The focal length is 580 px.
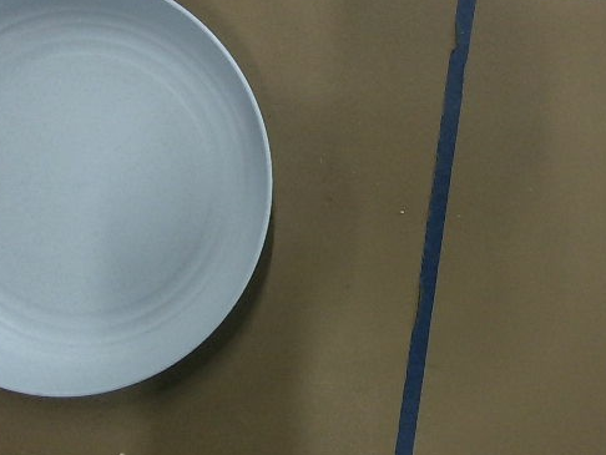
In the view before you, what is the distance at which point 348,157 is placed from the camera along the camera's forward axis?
328 mm

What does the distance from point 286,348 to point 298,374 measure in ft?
0.06

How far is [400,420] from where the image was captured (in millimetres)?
336

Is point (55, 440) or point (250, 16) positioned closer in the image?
point (250, 16)

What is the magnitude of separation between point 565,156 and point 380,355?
0.15 meters

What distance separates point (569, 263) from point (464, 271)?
0.06 metres

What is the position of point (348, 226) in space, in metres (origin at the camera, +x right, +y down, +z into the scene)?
(0.026, -0.001, 0.331)

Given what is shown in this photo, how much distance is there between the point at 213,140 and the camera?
32.1cm

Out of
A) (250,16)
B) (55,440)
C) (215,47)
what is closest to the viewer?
(215,47)

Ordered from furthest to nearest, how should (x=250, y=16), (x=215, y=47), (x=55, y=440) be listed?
(x=55, y=440) → (x=250, y=16) → (x=215, y=47)

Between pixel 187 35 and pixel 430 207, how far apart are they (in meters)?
0.16

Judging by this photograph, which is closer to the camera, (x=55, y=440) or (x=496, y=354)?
(x=496, y=354)

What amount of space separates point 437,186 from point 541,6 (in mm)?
117

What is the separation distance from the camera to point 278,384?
0.34m

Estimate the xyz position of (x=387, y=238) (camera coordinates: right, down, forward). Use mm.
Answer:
(48, 6, 329)

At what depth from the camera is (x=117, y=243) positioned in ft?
1.09

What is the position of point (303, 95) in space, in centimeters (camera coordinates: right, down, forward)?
(0.0, -7.6, 32.8)

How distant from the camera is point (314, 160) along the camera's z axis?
0.33 meters

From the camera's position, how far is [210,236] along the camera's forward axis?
32.6 cm

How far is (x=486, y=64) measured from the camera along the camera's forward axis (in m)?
0.32

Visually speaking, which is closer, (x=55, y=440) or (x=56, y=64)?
(x=56, y=64)

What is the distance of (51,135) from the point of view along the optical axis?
1.076ft

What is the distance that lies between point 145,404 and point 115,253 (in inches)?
3.62
